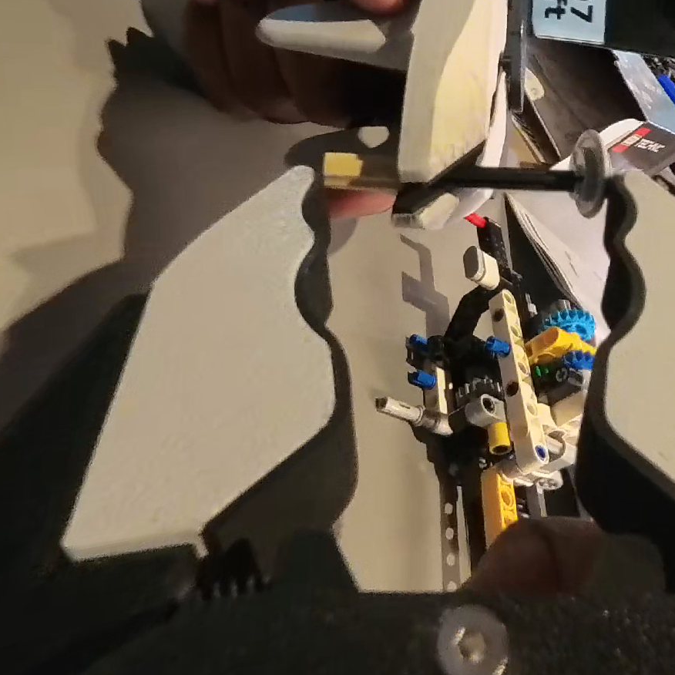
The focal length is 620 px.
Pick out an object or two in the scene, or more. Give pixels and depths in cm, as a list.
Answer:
- axle (501, 179): 12.2 cm
- grey disc (589, 162): 11.4 cm
- partly built lego model (501, 379): 23.1 cm

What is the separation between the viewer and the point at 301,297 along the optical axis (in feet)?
0.315

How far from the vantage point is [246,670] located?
0.057 metres

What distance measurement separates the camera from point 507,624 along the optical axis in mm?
55

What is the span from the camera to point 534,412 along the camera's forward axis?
212 millimetres

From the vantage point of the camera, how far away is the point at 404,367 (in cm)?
24.2

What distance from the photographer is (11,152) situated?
0.587 ft

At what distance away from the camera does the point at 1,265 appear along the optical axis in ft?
0.544

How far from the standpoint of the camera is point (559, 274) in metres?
0.313

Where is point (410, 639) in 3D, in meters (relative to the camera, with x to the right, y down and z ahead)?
(0.007, 0.023, 0.056)

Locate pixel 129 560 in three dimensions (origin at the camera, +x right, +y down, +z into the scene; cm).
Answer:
(-1.8, 1.9, 7.0)
